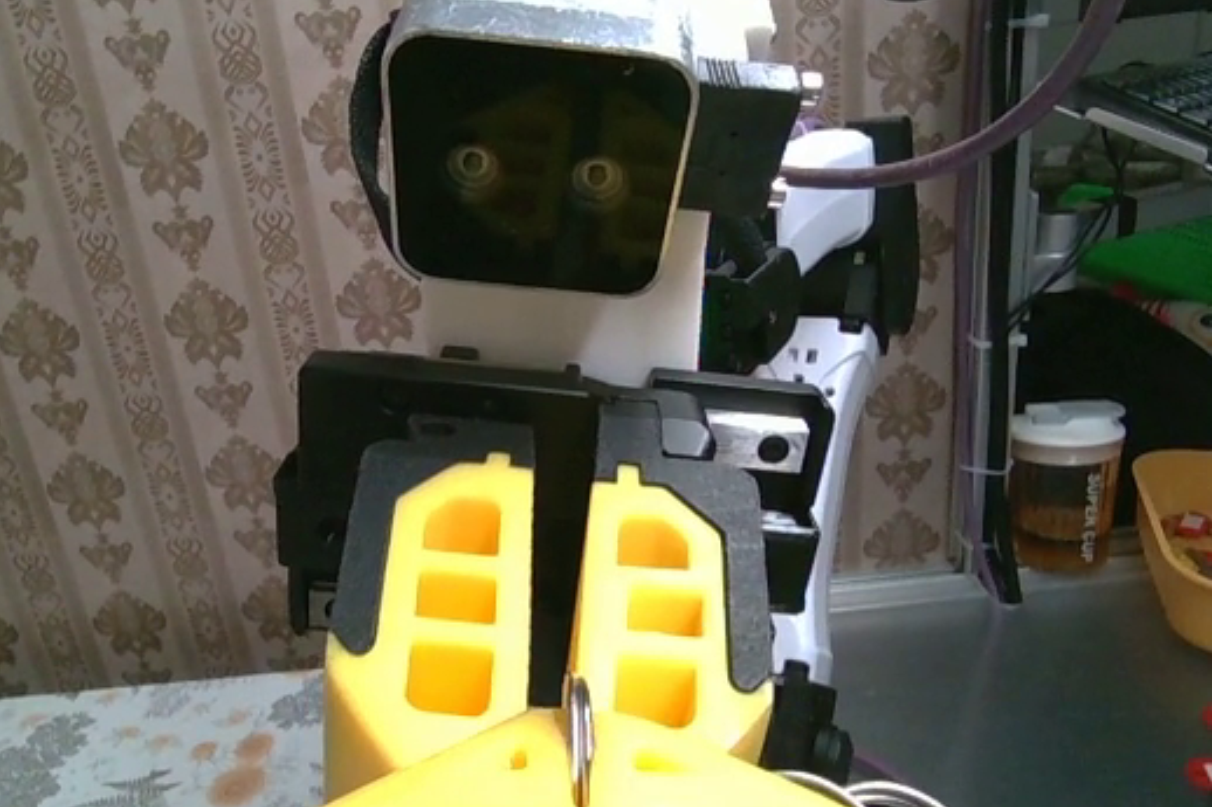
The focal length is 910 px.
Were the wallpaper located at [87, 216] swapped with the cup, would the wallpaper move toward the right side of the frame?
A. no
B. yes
B.
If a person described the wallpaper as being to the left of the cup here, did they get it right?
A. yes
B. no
A.
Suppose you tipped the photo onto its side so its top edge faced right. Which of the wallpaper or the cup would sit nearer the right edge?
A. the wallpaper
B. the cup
A.
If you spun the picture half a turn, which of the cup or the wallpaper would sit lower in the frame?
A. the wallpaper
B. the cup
A.
